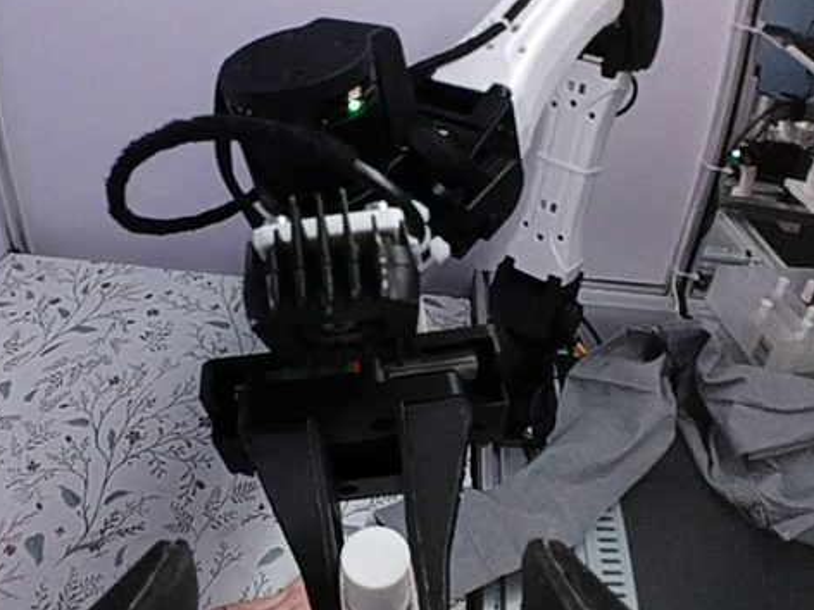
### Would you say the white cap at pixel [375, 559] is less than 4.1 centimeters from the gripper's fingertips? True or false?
true

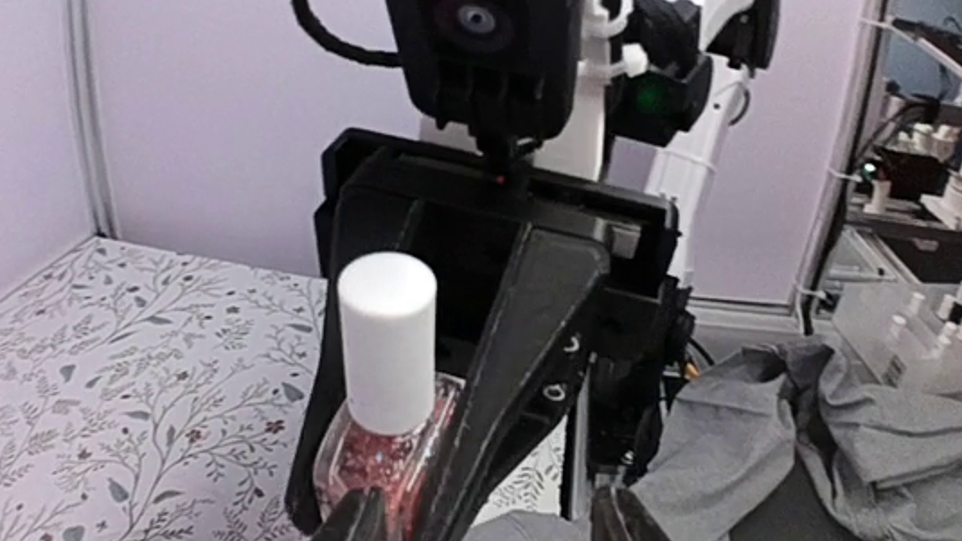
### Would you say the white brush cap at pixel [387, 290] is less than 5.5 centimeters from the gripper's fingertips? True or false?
true

